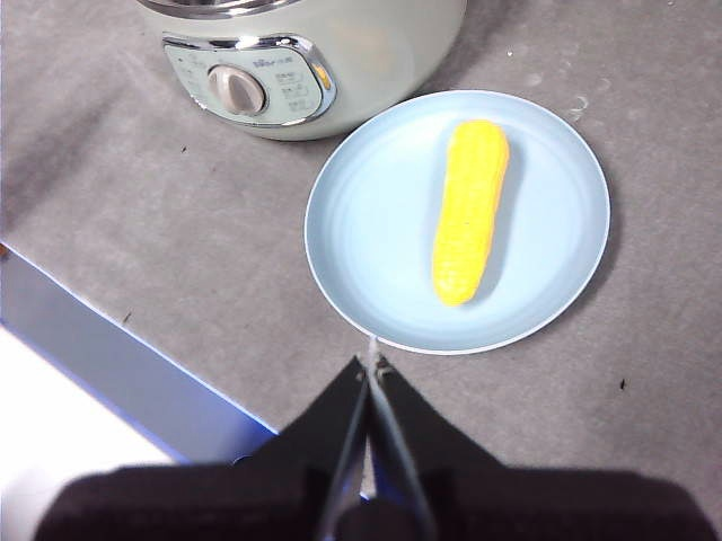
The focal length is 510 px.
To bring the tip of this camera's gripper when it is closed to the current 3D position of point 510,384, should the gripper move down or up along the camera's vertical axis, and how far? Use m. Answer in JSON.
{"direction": "down", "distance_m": 0.044}

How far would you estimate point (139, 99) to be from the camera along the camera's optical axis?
0.498 metres

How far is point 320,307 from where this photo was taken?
358mm

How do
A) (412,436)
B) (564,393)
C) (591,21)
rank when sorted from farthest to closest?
1. (591,21)
2. (564,393)
3. (412,436)

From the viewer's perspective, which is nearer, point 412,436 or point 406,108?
point 412,436

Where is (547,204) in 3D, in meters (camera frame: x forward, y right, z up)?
(0.343, 0.120, 0.043)

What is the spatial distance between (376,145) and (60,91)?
0.370 meters

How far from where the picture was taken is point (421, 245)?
35.4 centimetres

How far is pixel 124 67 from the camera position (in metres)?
0.524

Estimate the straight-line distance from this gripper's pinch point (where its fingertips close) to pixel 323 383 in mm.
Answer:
209

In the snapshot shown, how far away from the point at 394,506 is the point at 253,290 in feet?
1.059

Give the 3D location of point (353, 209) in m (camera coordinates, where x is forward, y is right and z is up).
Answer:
(0.377, -0.012, 0.045)

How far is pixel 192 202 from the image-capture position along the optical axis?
42.7 centimetres

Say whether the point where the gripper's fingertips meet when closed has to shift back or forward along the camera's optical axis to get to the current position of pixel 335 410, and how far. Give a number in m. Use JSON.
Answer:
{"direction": "back", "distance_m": 0.037}

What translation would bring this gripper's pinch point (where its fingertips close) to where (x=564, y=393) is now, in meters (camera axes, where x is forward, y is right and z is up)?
(0.163, 0.113, -0.047)

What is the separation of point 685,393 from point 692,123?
0.615 ft

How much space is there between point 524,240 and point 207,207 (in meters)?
0.253

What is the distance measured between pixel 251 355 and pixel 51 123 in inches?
13.94

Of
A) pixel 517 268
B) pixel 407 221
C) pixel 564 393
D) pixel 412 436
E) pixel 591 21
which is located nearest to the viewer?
pixel 412 436

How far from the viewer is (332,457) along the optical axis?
0.081m

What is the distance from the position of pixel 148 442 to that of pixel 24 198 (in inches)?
11.16

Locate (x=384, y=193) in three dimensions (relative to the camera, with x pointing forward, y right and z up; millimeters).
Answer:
(378, 10, 56)

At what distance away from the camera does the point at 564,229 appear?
1.091 feet

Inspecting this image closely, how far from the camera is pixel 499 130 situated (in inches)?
13.51

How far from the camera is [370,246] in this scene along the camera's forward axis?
36.2 cm

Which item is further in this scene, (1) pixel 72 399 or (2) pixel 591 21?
(2) pixel 591 21

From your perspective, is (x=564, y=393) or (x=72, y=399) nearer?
(x=564, y=393)
